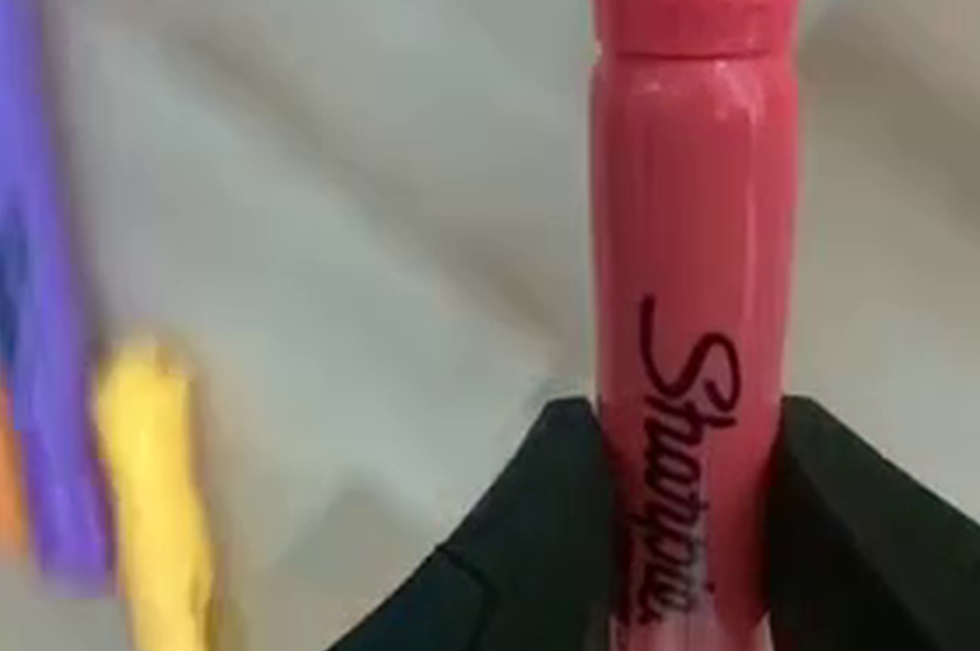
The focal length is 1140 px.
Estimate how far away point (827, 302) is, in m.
0.218
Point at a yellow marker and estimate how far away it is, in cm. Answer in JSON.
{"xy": [148, 439], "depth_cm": 23.0}
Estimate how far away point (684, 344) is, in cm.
8.9
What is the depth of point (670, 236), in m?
0.088
